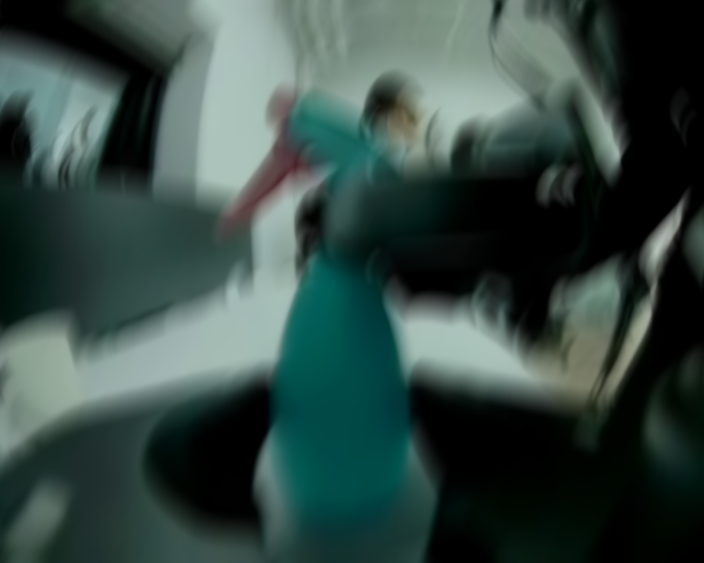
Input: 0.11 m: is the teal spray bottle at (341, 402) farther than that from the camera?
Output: No
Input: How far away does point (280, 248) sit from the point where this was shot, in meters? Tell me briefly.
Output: The scene depth at point (280, 248) is 1.299 m.
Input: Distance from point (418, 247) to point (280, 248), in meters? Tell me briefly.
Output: The 3D distance between point (280, 248) and point (418, 247) comes to 1.346 m.
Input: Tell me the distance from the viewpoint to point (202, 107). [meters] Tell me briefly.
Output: Point (202, 107) has a depth from the camera of 0.472 m.
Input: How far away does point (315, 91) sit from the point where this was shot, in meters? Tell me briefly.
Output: Point (315, 91) lies at roughly 1.616 m from the camera.
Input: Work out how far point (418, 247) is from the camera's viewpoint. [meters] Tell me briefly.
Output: The camera sees point (418, 247) at a depth of 0.061 m.
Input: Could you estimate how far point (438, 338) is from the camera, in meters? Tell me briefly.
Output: The depth of point (438, 338) is 0.283 m.
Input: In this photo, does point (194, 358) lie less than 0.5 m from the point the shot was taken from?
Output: Yes
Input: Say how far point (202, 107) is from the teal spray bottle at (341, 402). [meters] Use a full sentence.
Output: Going straight from point (202, 107) to the teal spray bottle at (341, 402) covers 0.893 m.
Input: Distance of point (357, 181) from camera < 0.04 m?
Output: No
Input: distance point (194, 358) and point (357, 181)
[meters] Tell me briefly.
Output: The 3D distance between point (194, 358) and point (357, 181) comes to 0.283 m.
